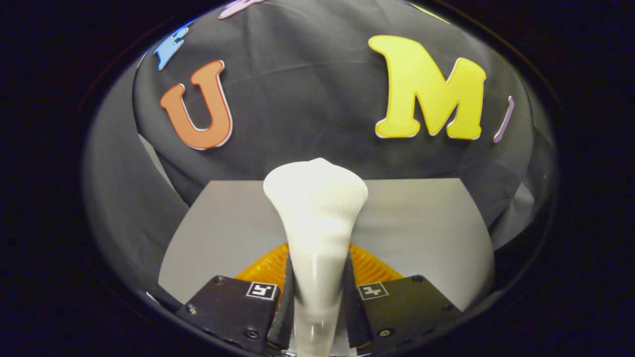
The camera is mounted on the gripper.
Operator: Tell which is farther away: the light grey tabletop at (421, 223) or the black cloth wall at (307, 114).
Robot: The black cloth wall.
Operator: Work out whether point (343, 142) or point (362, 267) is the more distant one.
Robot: Point (343, 142).
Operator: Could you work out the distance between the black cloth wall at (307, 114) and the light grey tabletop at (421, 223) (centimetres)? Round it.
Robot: 32 cm.
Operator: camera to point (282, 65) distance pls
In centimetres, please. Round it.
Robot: 24 cm.
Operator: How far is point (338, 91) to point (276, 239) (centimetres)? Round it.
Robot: 32 cm.
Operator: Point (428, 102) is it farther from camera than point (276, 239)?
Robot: Yes.
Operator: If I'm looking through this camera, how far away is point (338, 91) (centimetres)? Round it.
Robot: 28 cm.
